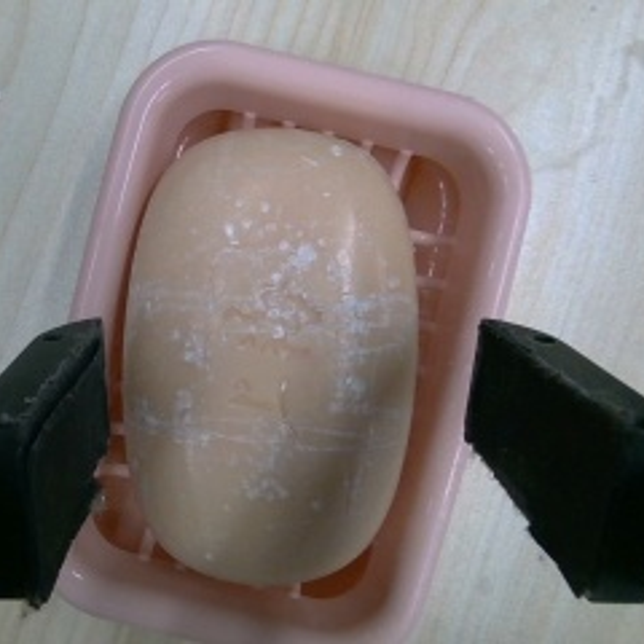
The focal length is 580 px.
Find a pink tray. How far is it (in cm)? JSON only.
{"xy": [221, 87], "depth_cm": 11.9}
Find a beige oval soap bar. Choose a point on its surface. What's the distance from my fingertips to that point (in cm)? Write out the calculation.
Where the fingertips would meet: at (288, 360), depth: about 11.4 cm
Beige oval soap bar: at (272, 317), depth: about 10.5 cm
Ahead = object depth - fingertip depth = 10.5 - 11.4 = -0.9 cm
Right of the fingertips: about -0.4 cm
Down from the fingertips: about -0.8 cm
Distance = sqrt(ahead^2 + right^2 + down^2) = sqrt((-0.9)^2 + (-0.4)^2 + (-0.8)^2) = 1.3 cm
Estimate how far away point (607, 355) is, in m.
0.147
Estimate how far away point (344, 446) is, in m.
0.107
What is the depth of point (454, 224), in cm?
12.4
